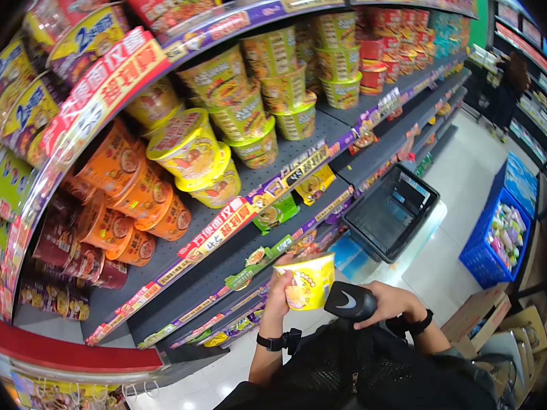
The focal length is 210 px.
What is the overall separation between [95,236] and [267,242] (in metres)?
0.568

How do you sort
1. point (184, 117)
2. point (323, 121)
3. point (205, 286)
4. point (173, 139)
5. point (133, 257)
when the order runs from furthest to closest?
1. point (205, 286)
2. point (323, 121)
3. point (133, 257)
4. point (184, 117)
5. point (173, 139)

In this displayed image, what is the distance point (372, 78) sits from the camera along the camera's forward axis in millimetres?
531

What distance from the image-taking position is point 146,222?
41.4 cm

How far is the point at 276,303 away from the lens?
0.432m

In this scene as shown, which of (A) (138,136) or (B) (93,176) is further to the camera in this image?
(A) (138,136)

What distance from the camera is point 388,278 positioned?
91.1cm

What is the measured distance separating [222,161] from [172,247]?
0.859ft

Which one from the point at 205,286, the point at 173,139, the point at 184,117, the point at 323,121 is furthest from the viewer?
the point at 205,286

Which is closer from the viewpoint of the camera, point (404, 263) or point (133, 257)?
point (133, 257)

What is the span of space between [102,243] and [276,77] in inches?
21.15

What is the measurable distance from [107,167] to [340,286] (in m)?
0.489

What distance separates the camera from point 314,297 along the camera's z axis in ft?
1.318

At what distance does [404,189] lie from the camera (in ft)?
3.336

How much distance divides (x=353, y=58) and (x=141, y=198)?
61.0 centimetres

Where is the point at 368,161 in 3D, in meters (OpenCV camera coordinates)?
(0.414, -0.193, 0.835)

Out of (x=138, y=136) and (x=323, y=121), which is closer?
(x=138, y=136)

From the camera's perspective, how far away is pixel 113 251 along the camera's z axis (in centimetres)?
40.1

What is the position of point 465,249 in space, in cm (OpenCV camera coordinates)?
(154.5, 34.1, 112.0)

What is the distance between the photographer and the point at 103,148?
26.0 cm

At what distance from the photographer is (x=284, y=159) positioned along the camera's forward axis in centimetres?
53.6

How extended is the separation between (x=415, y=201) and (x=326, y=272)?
892 mm

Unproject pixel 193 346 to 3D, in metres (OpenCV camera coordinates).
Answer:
(-0.499, 0.870, 1.015)
